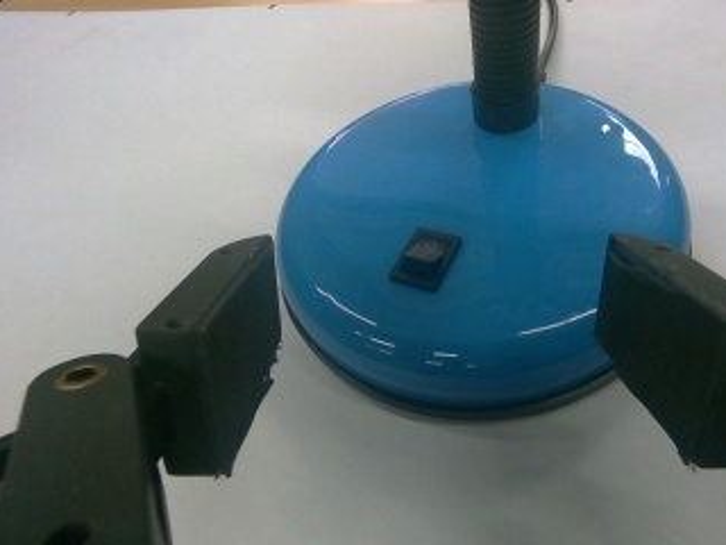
**How far does the point at (266, 257) lie from the point of view of this shot, in centimeters? Don't use digits.**
Ten centimetres.

**Less than 30 centimetres from the camera: is that where the point at (352, 164) is? True or false?**
True.

**Give the pixel coordinates of the black rocker switch.**
(427, 257)

